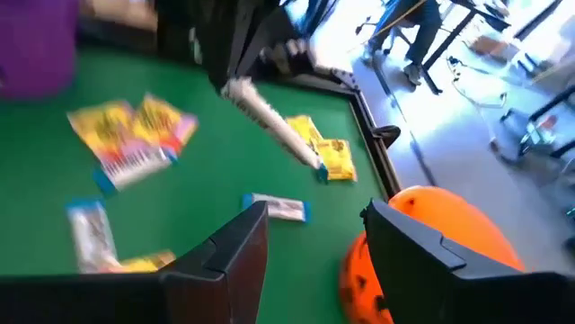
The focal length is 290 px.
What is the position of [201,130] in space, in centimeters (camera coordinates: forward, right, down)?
(43.1, -13.4, -4.6)

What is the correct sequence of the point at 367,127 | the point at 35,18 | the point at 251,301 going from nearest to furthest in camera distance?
the point at 251,301, the point at 35,18, the point at 367,127

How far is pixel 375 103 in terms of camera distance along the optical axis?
2.28 m

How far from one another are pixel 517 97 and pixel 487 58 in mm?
666

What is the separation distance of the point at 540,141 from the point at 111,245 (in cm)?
349.1

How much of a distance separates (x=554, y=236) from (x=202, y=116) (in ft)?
8.87

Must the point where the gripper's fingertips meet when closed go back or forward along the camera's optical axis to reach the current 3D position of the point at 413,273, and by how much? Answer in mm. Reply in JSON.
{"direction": "back", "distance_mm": 39}

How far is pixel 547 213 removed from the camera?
2252mm

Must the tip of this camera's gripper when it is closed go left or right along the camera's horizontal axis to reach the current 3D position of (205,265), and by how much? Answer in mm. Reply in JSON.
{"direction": "left", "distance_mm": 28}

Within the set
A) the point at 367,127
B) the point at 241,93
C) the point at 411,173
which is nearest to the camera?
the point at 241,93

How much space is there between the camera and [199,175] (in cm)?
38.8

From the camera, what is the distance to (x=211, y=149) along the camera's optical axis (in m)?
0.42

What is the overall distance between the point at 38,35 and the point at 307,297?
406 millimetres

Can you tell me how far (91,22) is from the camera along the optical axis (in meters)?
0.45

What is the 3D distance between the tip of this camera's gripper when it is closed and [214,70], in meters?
0.10

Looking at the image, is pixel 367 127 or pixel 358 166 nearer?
pixel 358 166

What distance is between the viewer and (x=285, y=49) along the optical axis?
0.813 ft

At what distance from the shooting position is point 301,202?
1.358 ft

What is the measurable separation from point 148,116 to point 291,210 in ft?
0.77

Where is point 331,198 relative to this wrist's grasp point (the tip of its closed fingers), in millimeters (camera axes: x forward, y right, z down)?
(342, 50, 38)

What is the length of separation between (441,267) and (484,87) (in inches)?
157.28

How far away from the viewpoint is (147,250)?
30.9cm

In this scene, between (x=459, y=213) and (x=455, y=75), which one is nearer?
(x=459, y=213)

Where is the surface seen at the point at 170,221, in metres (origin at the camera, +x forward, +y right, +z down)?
(0.336, -0.142, 0.070)

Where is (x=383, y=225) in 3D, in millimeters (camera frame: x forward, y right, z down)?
(86, 27, 19)

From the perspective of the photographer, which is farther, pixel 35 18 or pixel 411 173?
pixel 411 173

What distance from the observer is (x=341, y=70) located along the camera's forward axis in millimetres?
651
